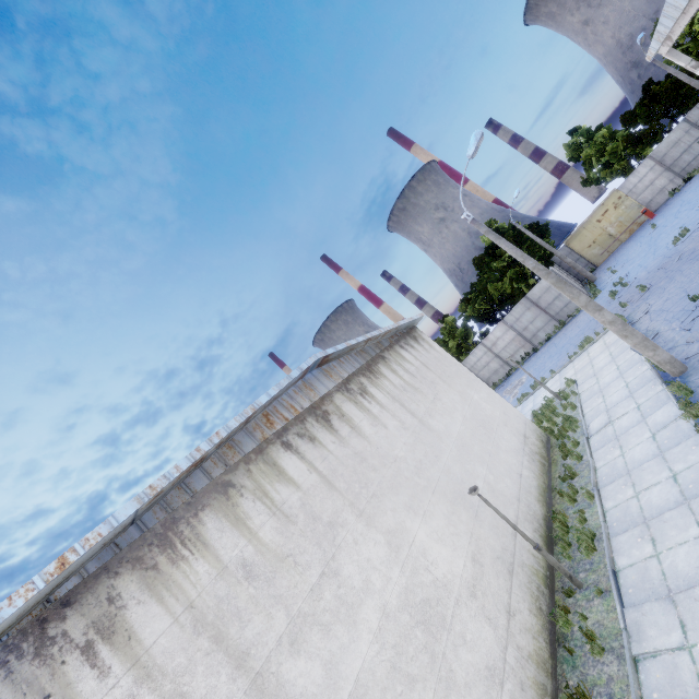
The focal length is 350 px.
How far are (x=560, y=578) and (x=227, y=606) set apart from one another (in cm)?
875

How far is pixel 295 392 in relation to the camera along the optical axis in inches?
382

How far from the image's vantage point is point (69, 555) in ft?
14.9

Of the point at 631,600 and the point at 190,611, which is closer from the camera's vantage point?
the point at 190,611

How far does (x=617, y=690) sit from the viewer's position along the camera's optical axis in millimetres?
6336

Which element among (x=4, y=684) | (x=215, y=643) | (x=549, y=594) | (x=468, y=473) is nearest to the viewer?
(x=4, y=684)

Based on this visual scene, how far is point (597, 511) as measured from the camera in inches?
394

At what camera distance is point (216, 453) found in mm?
7242

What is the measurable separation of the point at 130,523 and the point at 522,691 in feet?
26.3

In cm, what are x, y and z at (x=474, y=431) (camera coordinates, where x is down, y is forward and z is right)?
(305, 1294, 463)

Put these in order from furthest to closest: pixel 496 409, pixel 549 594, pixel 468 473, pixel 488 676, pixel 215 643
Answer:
pixel 496 409 > pixel 468 473 > pixel 549 594 > pixel 488 676 > pixel 215 643

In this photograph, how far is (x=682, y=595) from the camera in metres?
6.59

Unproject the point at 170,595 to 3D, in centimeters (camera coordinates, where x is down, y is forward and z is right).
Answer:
(369, 524, -268)

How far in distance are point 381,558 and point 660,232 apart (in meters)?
30.6

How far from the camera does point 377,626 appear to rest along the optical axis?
6.39 m

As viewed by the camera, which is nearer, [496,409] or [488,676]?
[488,676]

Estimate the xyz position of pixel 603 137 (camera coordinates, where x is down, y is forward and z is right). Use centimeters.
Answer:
(-2234, 3675, 2670)

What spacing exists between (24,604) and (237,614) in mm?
2739

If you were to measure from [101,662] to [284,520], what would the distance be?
10.4 ft

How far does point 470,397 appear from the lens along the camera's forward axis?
1478 cm

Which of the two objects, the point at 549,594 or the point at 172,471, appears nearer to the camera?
the point at 172,471

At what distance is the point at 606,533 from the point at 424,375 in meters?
7.28

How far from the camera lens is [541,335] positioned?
3000 centimetres
